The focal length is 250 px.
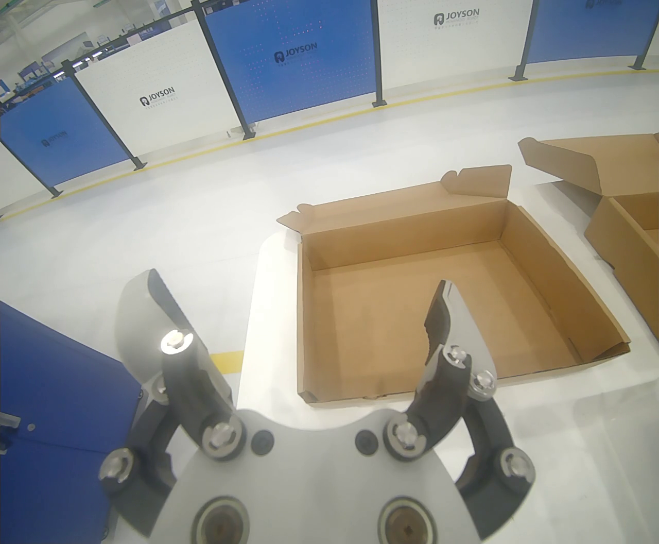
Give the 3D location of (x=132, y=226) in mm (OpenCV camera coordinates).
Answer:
(-1684, -406, 2144)

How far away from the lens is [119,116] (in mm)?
2634

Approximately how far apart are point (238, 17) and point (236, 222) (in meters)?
1.917

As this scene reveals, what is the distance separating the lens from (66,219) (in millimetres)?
2601

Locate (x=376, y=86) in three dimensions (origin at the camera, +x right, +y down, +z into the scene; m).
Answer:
(0.606, -1.975, 2.558)

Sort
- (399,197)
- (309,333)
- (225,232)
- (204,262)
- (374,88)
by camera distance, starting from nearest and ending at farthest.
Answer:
1. (309,333)
2. (399,197)
3. (204,262)
4. (225,232)
5. (374,88)

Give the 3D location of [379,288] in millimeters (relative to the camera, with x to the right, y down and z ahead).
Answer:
(90, 25, 373)

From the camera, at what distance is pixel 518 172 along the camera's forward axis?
60.08 inches

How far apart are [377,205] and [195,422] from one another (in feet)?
1.691

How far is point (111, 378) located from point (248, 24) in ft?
9.574

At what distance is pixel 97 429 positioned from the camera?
848 mm

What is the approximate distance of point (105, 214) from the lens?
2.437 m

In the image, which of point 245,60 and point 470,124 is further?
point 245,60

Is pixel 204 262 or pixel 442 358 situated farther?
pixel 204 262

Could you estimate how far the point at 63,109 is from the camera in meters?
2.492

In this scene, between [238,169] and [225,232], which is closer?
[225,232]

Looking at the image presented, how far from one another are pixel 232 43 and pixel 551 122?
288.6cm

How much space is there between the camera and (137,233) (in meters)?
2.047

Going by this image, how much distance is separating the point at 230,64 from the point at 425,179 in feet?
7.389

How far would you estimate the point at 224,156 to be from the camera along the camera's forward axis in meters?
2.667

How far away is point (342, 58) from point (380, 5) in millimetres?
522

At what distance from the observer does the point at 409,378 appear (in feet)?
0.940

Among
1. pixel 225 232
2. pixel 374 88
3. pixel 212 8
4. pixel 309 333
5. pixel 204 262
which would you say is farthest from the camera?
pixel 374 88
